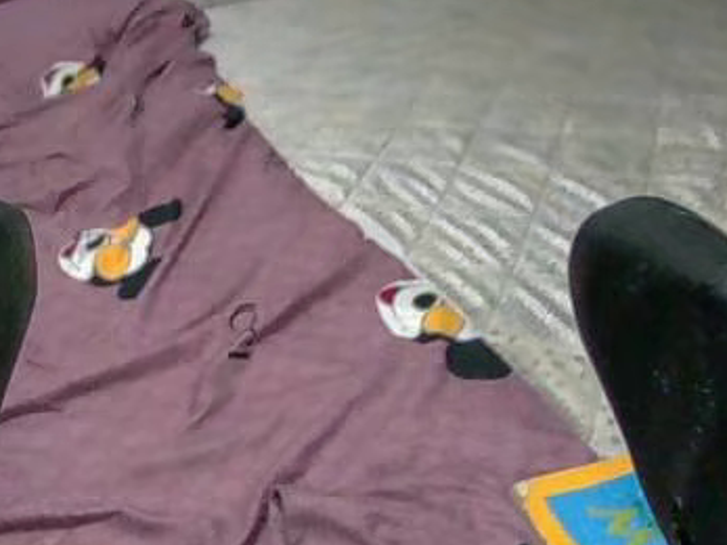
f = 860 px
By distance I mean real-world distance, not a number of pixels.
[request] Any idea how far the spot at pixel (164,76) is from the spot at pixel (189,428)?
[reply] 24.1in.
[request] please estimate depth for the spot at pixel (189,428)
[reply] 22.9in.
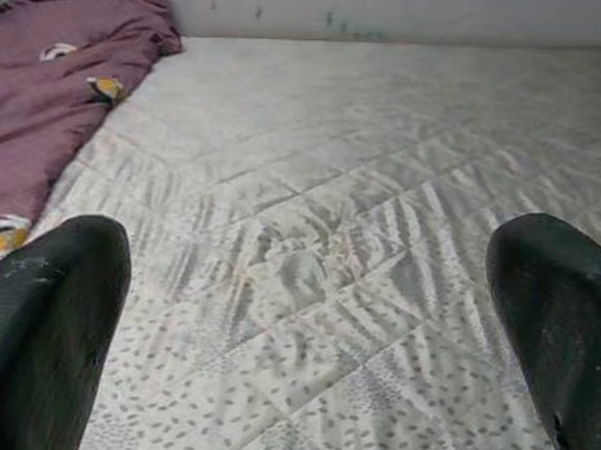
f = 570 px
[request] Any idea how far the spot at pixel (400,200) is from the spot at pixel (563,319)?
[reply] 28.6in.
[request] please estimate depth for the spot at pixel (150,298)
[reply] 24.1in.
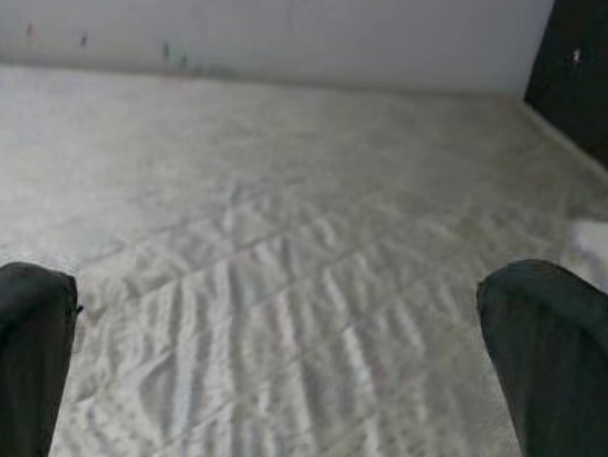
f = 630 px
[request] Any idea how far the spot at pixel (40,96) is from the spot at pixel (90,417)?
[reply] 32.2in.
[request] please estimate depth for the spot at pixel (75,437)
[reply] 20.5in.
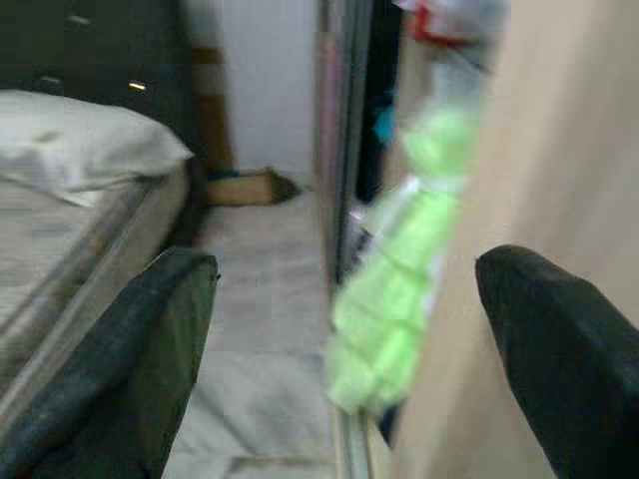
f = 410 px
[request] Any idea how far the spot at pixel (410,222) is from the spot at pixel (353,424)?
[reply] 17.1in.
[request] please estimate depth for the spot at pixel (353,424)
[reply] 32.0in.
